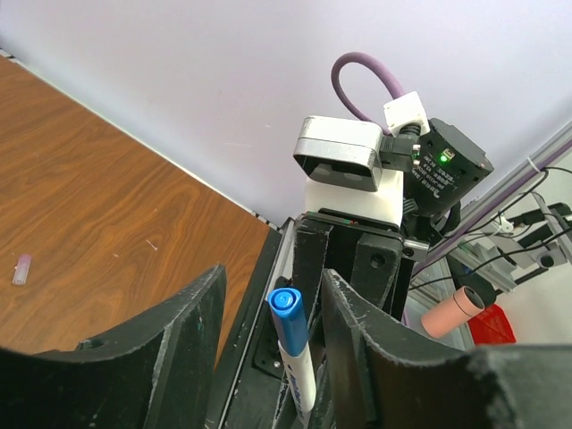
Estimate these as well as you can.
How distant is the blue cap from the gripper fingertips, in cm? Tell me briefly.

Around 2.7 centimetres to the blue cap.

